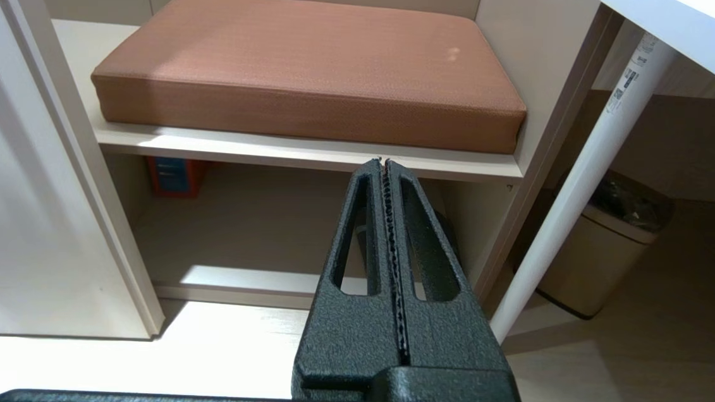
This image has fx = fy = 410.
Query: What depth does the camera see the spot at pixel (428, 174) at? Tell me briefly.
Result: From the viewpoint of this photo, the spot at pixel (428, 174) is 65.7 cm away.
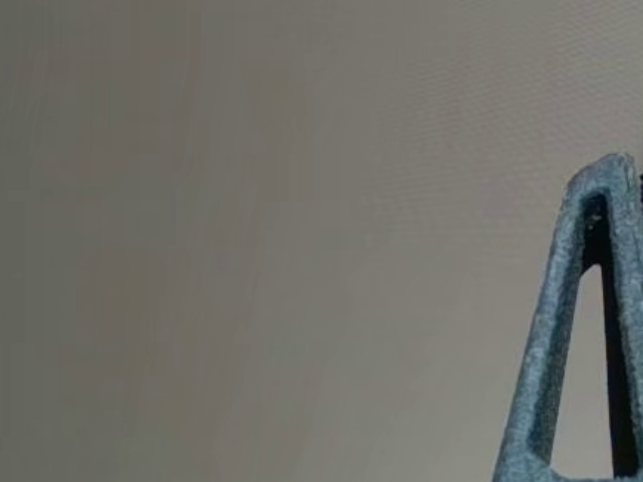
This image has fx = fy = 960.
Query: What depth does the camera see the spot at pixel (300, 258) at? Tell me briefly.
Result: From the viewpoint of this photo, the spot at pixel (300, 258) is 56.1 cm away.
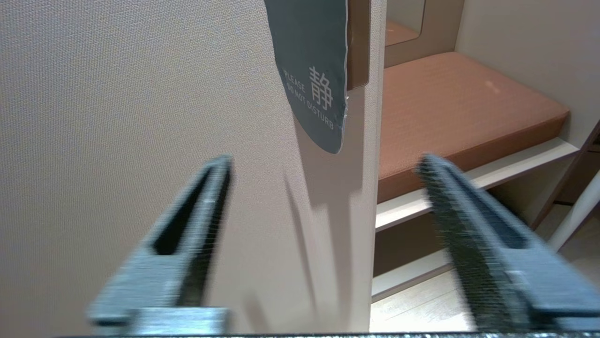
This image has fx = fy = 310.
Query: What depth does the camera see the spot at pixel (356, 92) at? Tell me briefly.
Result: From the viewpoint of this photo, the spot at pixel (356, 92) is 31.5 cm away.
